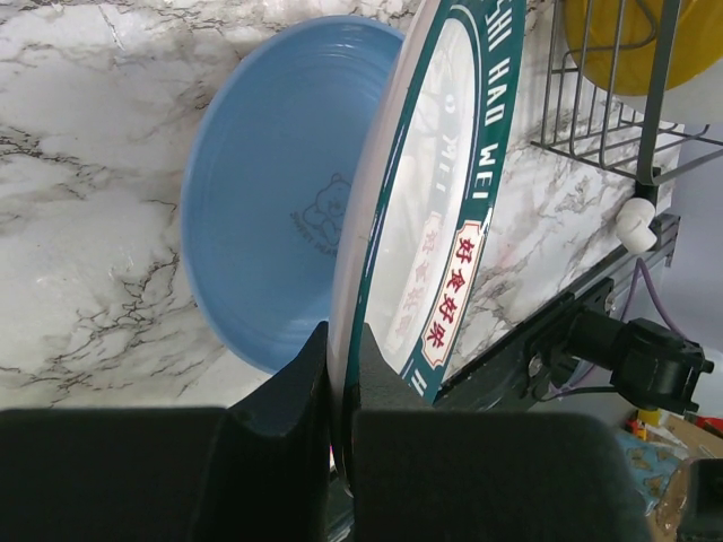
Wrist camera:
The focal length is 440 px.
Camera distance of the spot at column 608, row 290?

Approx. 0.613 metres

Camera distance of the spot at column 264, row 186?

Approx. 0.232 metres

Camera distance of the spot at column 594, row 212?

Approx. 0.534 metres

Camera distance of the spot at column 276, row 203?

Approx. 0.239 metres

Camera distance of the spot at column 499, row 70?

Approx. 0.190 metres

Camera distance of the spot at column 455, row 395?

Approx. 0.457 metres

